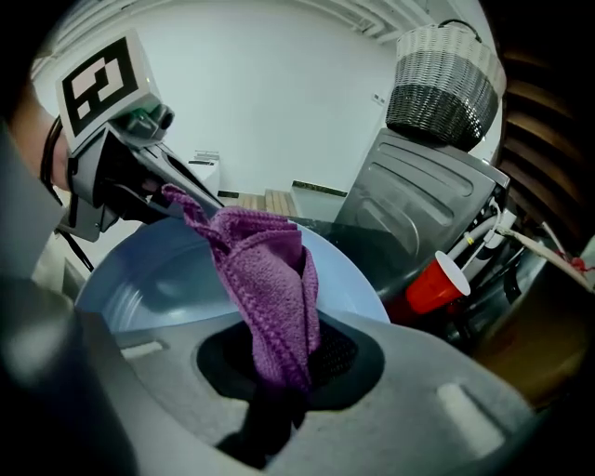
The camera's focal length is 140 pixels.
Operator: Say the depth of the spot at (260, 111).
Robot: about 1.21 meters
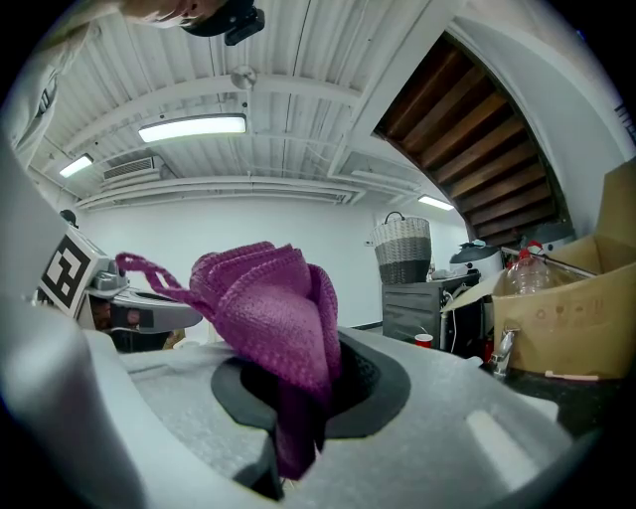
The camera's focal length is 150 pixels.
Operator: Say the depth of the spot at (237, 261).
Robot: about 0.08 meters
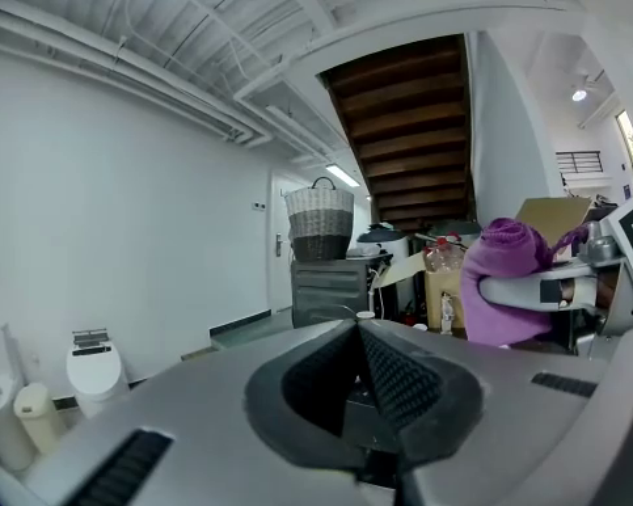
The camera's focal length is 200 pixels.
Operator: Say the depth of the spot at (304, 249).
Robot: about 1.13 meters
